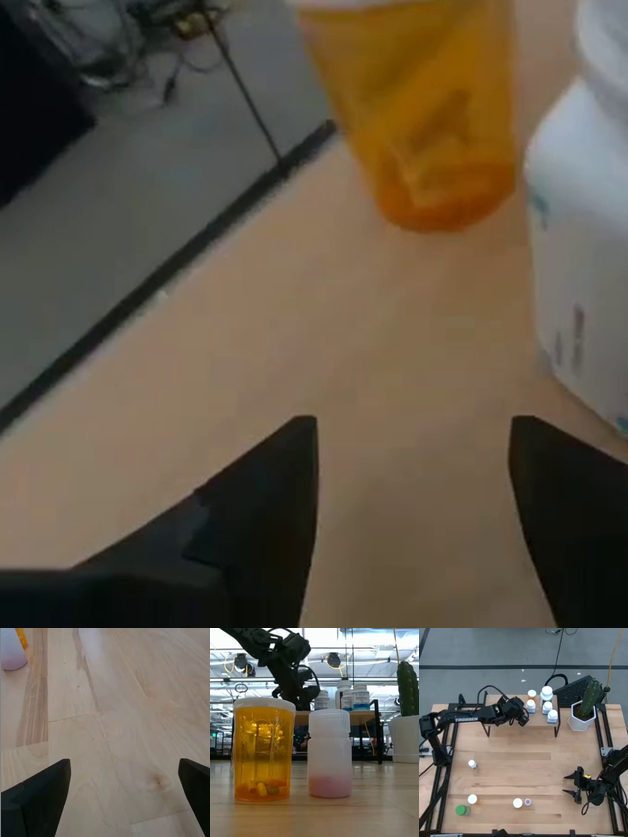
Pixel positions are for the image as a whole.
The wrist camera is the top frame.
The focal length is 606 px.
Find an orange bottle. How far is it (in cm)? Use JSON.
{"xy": [410, 103], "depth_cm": 12.0}
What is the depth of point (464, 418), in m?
0.124
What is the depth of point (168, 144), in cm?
195.4
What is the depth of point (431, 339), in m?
0.135
